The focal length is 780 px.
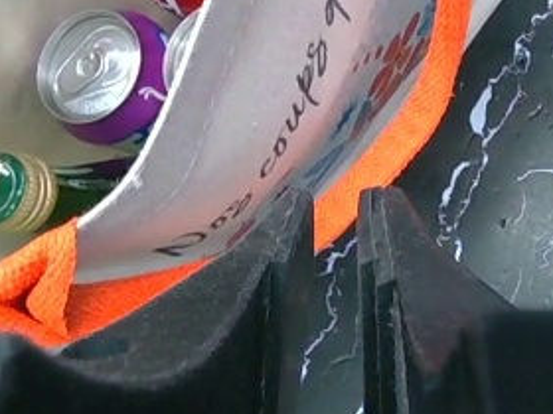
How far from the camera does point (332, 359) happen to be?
1.373 ft

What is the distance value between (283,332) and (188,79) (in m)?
0.082

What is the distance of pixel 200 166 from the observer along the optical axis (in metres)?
0.203

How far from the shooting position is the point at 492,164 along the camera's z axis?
0.397 meters

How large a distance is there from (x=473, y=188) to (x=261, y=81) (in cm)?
22.0

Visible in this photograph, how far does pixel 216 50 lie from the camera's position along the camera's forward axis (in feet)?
0.614

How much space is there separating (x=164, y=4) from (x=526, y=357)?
34.5cm

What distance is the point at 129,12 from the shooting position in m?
0.362

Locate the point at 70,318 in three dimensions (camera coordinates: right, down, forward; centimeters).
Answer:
(-5.1, 2.7, 20.6)

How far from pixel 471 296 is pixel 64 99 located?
0.991 ft

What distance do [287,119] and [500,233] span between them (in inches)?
7.90

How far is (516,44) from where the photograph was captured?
39.9 centimetres

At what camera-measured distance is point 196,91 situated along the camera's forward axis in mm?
187

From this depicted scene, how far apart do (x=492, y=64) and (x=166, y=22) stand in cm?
17.3

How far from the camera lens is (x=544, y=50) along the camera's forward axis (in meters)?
0.393

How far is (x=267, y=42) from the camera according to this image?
205 mm

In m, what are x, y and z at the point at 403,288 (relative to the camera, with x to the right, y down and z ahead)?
(0.015, 0.010, 0.093)

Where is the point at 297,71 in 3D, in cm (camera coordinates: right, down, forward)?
(0.6, -3.9, 22.3)
